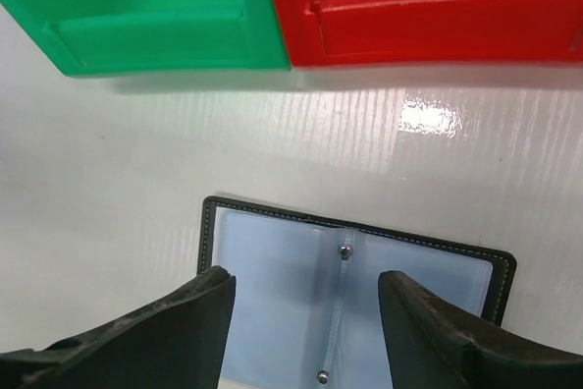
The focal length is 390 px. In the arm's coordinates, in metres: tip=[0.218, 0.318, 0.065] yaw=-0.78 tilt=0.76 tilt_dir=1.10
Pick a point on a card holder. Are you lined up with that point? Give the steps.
Card holder: at (306, 337)
Where the gripper would land, going straight down: (332, 253)
Error right in the image ~ -0.014 m
Error up in the image ~ -0.046 m
Image right, in the arm's axes = (cos(yaw), sin(yaw)) = (cos(-0.78), sin(-0.78)) = (0.711, -0.703)
Image up, in the arm's axes = (-sin(yaw), cos(yaw)) = (0.703, 0.711)
Move = error right * image right + error up * image up = -0.014 * (0.711, -0.703) + (-0.046) * (0.703, 0.711) = (-0.042, -0.023) m
New position = tip + move = (0.218, 0.318) + (-0.042, -0.023) = (0.176, 0.295) m
Length of the move = sqrt((-0.042)**2 + (-0.023)**2) = 0.048 m
Lined up (within 0.02 m)? 0.048 >= 0.02, so no
